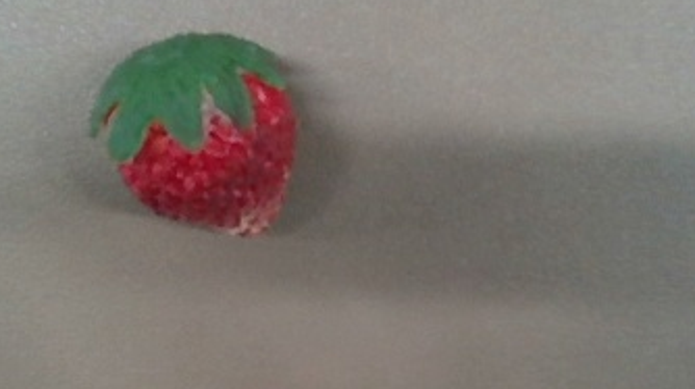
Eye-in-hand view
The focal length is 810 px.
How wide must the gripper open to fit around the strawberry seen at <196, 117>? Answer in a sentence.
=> To fit around the strawberry seen at <196, 117>, the fingers should spread 31 millimetres.
